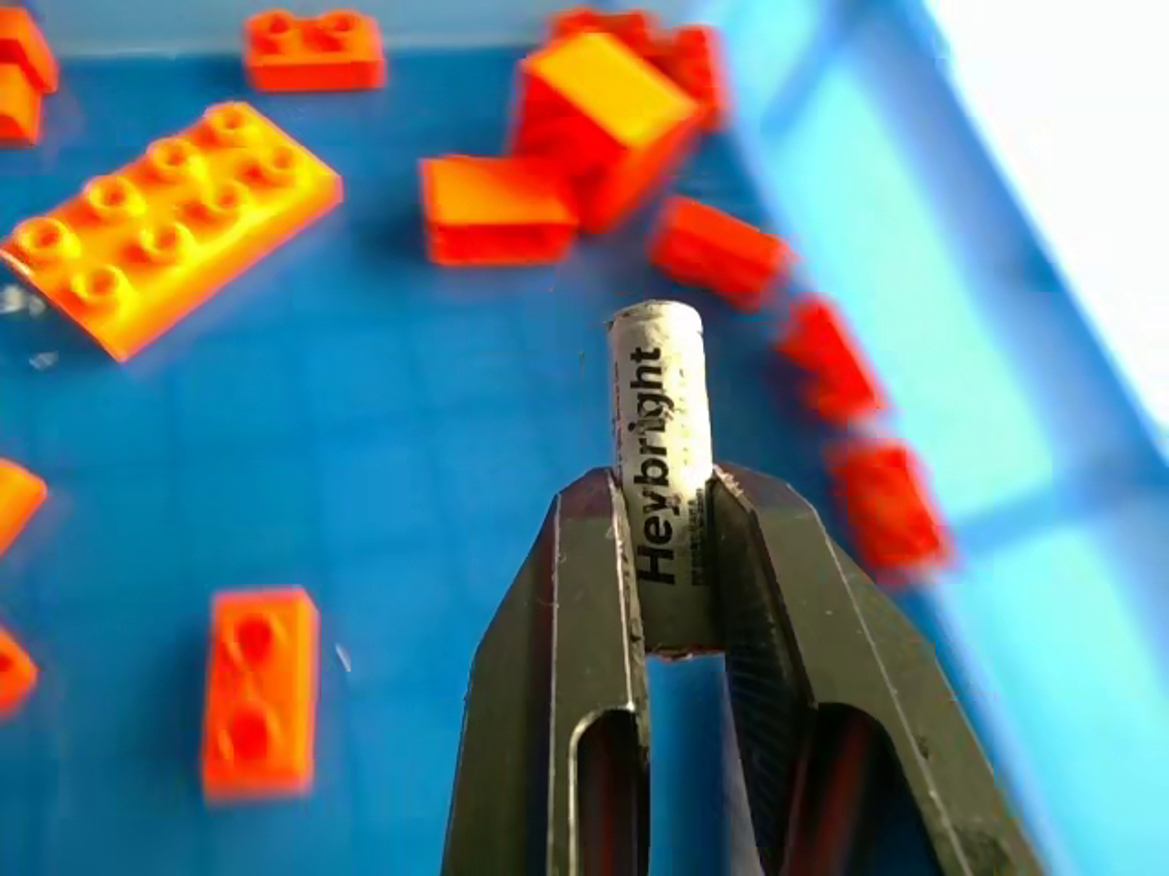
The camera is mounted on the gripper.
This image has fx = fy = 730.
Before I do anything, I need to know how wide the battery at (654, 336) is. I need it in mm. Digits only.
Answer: 12
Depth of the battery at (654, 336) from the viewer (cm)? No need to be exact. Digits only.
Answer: 10
